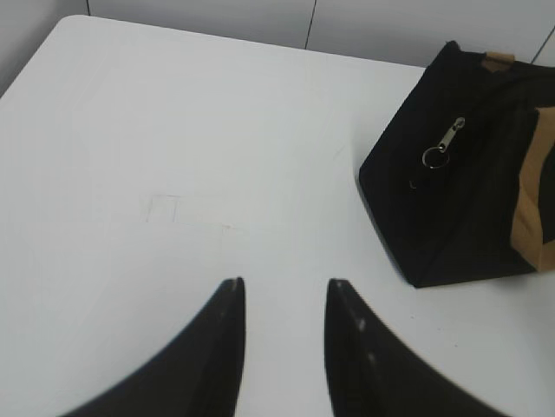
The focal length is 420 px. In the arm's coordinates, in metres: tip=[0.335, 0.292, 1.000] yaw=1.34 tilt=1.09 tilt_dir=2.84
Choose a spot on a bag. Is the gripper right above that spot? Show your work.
Bag: pixel (460, 209)
Going straight down, the gripper lands: below the image
Offset right in the image: about 0.174 m
Offset up in the image: about 0.183 m
Image right, in the arm's axes = (cos(yaw), sin(yaw)) = (cos(1.34), sin(1.34)) = (0.229, 0.973)
Image up, in the arm's axes = (-sin(yaw), cos(yaw)) = (-0.973, 0.229)
Move = offset right * image right + offset up * image up = 0.174 * (0.229, 0.973) + 0.183 * (-0.973, 0.229) = (-0.138, 0.211) m
Target = tip + move = (0.335, 0.292) + (-0.138, 0.211) = (0.197, 0.503) m
Length of the move = sqrt((-0.138)^2 + 0.211^2) = 0.252 m
Lined up (within 0.02 m)? 0.252 >= 0.02, so no
